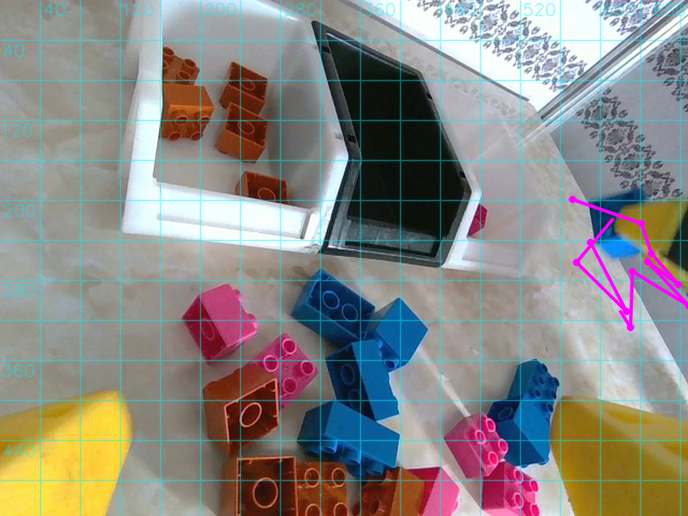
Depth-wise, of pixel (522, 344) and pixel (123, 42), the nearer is pixel (123, 42).
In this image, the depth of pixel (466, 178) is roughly thirty-four centimetres.
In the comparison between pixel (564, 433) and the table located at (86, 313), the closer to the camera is pixel (564, 433).
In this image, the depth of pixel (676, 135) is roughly sixty-nine centimetres.
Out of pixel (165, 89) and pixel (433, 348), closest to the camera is pixel (165, 89).
